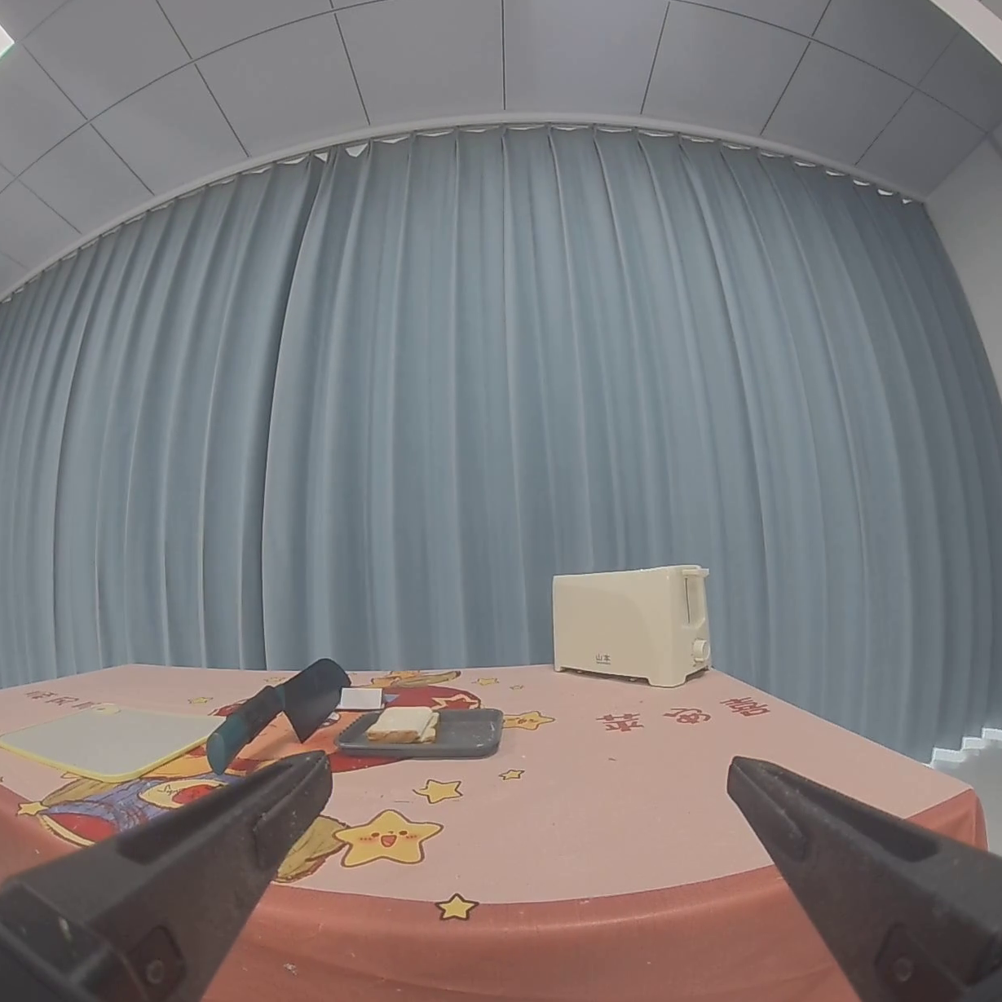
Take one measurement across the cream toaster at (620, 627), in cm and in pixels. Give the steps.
Real size ≈ 23.6 cm
Endpoints: (554, 630), (708, 624)
Size in the image = sqrt((708 - 554)^2 + (630 - 624)^2) = 154 px
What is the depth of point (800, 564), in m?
1.25
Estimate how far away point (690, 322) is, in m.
1.27
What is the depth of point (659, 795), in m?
0.26
